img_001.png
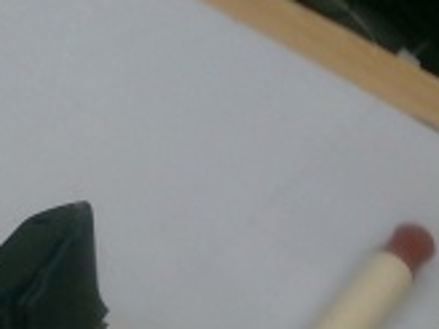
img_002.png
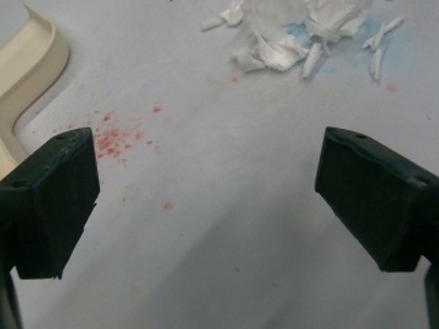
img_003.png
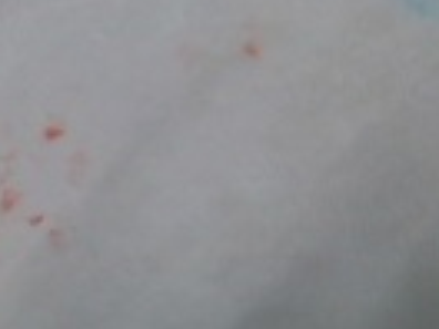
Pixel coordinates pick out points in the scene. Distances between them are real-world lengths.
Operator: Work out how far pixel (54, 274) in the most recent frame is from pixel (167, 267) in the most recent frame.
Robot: 24 millimeters
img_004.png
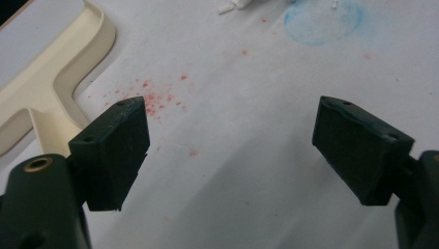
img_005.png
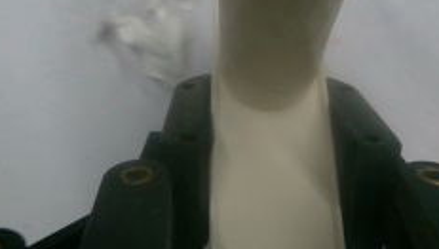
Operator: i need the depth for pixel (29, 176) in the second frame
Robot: 68 millimeters
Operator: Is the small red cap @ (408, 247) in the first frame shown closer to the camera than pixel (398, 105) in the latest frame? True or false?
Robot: False
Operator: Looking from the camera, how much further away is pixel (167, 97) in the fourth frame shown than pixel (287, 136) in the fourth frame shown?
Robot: 40 millimeters
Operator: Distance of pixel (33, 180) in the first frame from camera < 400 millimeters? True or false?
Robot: True
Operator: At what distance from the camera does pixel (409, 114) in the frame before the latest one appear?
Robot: 103 millimeters
